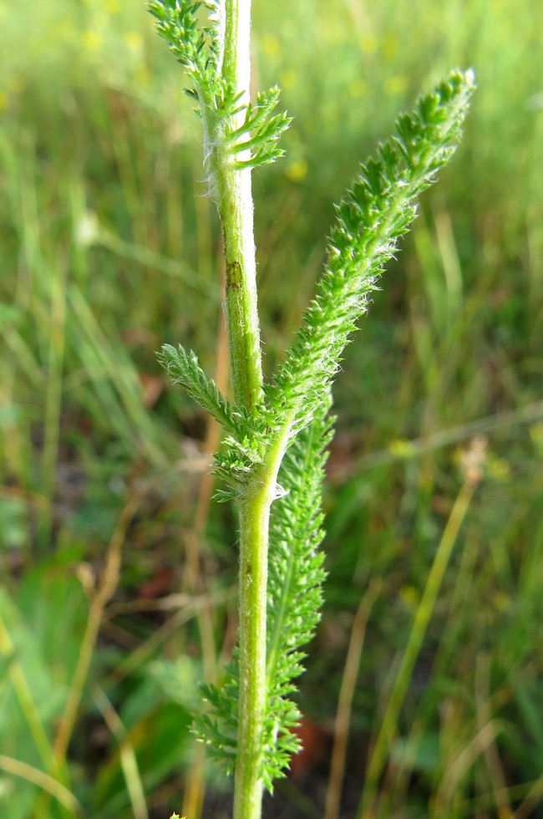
I need the actual distance from the fine feathery leaf at pixel (282, 611) to point (440, 124), not the on-screen one. In millimetres, please.
56 millimeters

I need the actual distance from point (360, 202) to point (291, 562), not the on-screen one. In millimetres, please.
43 millimeters

What's the camera depth reading for the fine feathery leaf at pixel (282, 611) (millimetres)?
108 millimeters

How much distance separates the camera from point (360, 202) (millimetres)?
83 millimeters

Could you estimate how far point (393, 172) is from the camera (millimetres)?
81 millimeters

From this vantage point, how far off is point (440, 124) (millimetres)?
78 millimeters

Depth of point (291, 562) from the viewer (millimetres)?
108 millimeters

